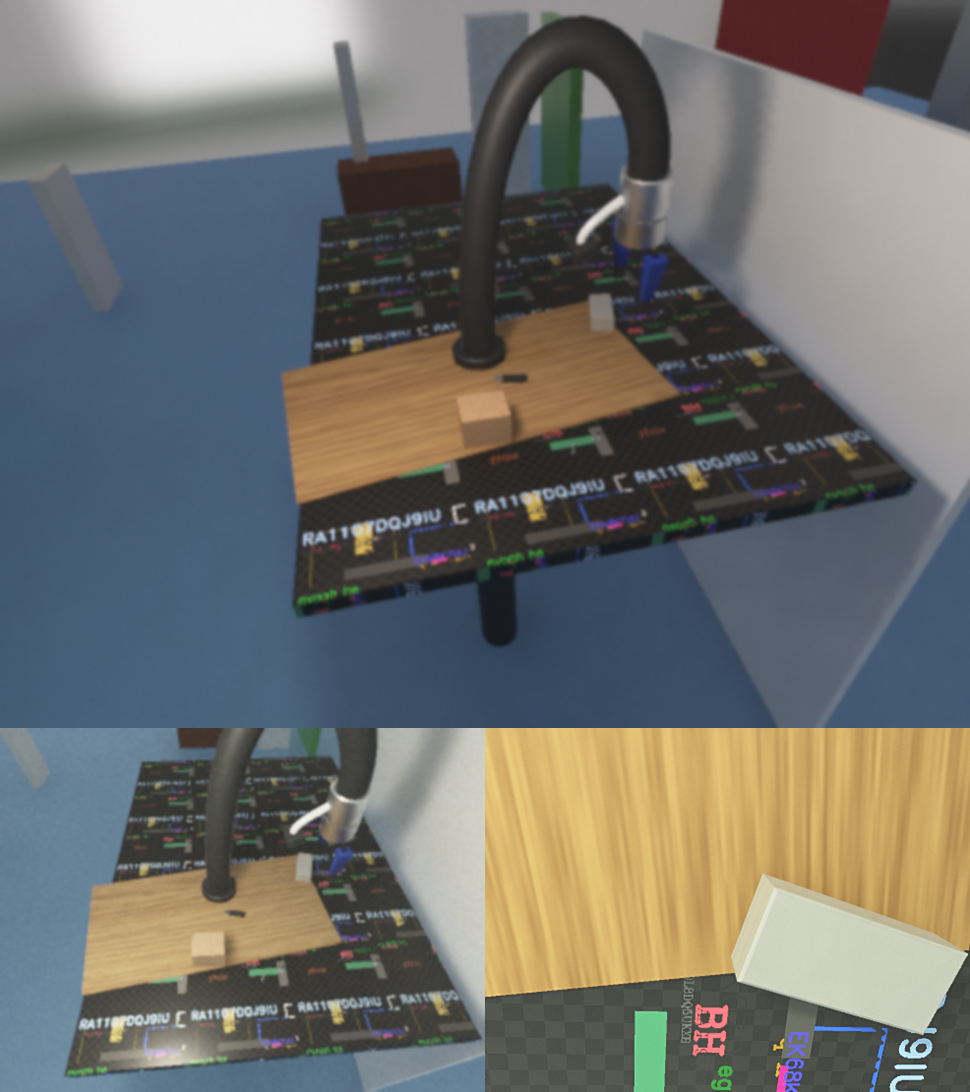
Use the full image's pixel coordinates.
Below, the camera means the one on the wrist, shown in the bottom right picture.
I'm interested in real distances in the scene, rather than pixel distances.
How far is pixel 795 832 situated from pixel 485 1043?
0.528 ft

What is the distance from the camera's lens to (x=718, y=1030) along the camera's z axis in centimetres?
19.2

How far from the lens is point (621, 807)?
160 mm

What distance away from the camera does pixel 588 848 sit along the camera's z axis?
0.16m

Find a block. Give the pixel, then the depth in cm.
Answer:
(843, 956), 15.5 cm

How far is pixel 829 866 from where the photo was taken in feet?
0.57

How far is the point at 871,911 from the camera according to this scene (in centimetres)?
18.1

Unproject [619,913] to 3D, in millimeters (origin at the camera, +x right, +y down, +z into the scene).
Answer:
(-43, 2, 172)

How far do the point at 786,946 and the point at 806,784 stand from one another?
63mm

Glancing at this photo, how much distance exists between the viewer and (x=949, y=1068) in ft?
0.69

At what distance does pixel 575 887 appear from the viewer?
16.7 cm

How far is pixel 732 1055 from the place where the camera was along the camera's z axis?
0.646 ft

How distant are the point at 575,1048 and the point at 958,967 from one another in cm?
16.5

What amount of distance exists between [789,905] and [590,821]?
3.16 inches

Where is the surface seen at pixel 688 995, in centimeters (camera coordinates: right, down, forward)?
(-1.7, 3.8, 18.6)
